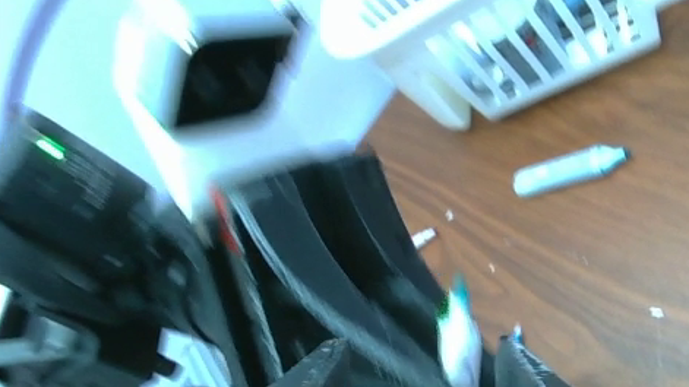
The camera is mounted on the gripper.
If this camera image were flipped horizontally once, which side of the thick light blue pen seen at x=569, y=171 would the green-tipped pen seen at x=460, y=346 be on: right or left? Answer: right
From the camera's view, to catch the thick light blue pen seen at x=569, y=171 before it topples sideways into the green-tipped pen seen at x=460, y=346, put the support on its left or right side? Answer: left
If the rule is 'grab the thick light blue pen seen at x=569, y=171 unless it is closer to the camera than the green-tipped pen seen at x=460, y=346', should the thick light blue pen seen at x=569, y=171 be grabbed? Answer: yes
